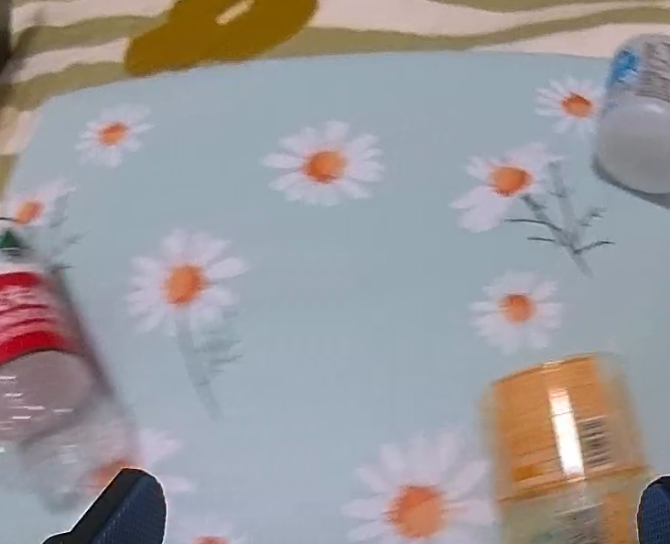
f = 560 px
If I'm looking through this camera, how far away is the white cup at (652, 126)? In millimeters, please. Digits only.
231

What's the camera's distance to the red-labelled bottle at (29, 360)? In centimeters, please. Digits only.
20.8

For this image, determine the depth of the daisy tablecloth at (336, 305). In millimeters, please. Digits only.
259

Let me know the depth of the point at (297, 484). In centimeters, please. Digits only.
22.2

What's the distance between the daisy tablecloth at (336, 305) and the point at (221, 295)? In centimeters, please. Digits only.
5.6

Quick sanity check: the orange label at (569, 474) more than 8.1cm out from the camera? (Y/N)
Y

